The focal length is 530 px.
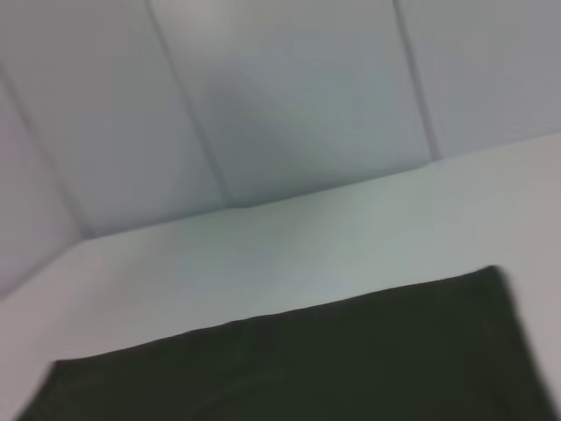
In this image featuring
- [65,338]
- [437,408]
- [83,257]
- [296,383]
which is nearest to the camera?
[437,408]

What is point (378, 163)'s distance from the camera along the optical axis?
88.2cm

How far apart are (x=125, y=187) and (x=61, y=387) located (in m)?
0.557

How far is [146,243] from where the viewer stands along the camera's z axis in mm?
999

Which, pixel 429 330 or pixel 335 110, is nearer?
pixel 429 330

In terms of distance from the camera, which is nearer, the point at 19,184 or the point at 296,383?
the point at 296,383

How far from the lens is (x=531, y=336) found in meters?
0.418

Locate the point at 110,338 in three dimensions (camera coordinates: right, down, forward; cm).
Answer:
(-21.9, 15.9, 67.3)

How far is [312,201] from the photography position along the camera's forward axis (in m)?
0.904

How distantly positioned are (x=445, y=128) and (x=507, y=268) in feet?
1.231

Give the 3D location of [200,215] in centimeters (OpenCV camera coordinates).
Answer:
(-16.9, 0.6, 105.2)

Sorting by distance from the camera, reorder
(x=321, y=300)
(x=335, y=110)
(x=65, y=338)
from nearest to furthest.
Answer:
(x=321, y=300), (x=65, y=338), (x=335, y=110)

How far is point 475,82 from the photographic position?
798 millimetres

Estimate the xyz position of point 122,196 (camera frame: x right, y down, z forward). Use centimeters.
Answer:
(-33.8, -3.2, 110.4)

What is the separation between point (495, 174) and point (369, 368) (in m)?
0.414

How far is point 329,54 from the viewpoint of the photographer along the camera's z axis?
2.747 ft

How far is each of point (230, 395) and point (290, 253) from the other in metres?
0.275

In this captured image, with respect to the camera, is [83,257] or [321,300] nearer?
[321,300]

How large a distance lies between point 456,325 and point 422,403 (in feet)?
0.310

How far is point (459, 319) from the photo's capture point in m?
0.464

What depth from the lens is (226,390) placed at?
0.484 m

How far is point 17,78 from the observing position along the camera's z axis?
1.059m

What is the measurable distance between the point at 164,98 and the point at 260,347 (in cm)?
58.9
